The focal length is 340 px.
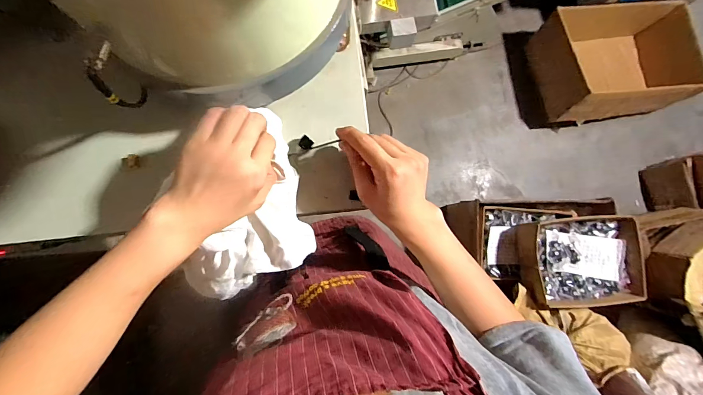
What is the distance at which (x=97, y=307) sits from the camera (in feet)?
0.933

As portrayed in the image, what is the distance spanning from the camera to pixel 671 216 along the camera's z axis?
1199 millimetres

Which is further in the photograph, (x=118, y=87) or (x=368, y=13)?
(x=368, y=13)

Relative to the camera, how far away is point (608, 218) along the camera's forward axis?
3.378 feet

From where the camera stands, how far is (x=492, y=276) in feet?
3.600

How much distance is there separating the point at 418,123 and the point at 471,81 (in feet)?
0.953

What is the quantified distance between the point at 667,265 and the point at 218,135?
1331mm

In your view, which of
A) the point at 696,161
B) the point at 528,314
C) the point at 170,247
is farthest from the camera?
the point at 696,161

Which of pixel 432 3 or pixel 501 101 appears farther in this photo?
pixel 501 101

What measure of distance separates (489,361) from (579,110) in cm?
137.9

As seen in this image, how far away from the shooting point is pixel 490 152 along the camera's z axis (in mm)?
1452

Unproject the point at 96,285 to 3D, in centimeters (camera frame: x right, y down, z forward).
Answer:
(-21.8, 7.5, 28.6)

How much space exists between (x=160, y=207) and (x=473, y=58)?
4.705ft

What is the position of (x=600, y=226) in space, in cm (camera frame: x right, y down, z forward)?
(77.1, 8.9, 103.8)

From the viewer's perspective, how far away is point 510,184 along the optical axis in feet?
4.581

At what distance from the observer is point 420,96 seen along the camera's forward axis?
140.1 centimetres

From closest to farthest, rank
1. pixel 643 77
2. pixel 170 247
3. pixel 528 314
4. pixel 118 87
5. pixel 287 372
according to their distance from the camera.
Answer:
pixel 287 372
pixel 170 247
pixel 118 87
pixel 528 314
pixel 643 77

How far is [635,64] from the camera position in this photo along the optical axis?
1.451 metres

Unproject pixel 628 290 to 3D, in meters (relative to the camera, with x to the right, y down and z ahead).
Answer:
(0.836, 0.281, 1.012)

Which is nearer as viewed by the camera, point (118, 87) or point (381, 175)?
point (381, 175)

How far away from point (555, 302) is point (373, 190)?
3.141ft

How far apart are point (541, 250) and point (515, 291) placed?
5.97 inches

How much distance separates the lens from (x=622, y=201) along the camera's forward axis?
147.5 cm
